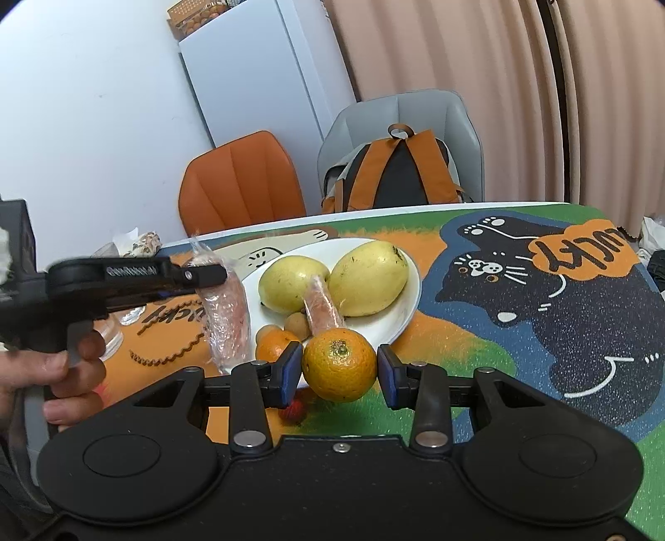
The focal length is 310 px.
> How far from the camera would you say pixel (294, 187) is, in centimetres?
The camera is 104.6 centimetres from pixel (294, 187).
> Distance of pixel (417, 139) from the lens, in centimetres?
Pixel (417, 139) sits about 69.2 centimetres away.
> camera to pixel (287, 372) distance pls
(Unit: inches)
Estimated at 4.1 inches.
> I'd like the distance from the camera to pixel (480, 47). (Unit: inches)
That's 39.1 inches.
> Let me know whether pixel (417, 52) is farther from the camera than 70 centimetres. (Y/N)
Y.
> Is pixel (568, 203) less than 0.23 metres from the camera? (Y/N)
N.
